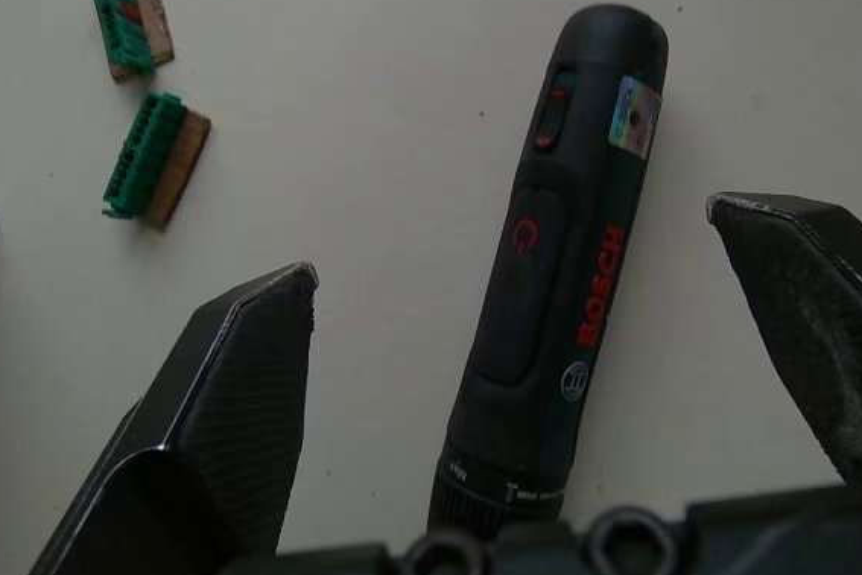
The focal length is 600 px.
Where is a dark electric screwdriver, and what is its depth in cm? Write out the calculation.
Location: (513, 432)
Edges: (496, 258), (615, 289)
Span in the image = sqrt((615 - 496)**2 + (289 - 258)**2) = 123 px
Actual span ~ 3.4 cm
Distance = focal length * actual span / span in the image = 600 * 3.4 / 123 = 16.6 cm
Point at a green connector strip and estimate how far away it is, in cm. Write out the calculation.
Location: (160, 114)
Edges: (117, 218), (169, 94)
Span in the image = sqrt((169 - 117)**2 + (218 - 94)**2) = 134 px
Actual span ~ 4.7 cm
Distance = focal length * actual span / span in the image = 600 * 4.7 / 134 = 21.0 cm
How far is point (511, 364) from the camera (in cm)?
15.8
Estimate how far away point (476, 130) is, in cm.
20.2
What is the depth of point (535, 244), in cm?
15.9
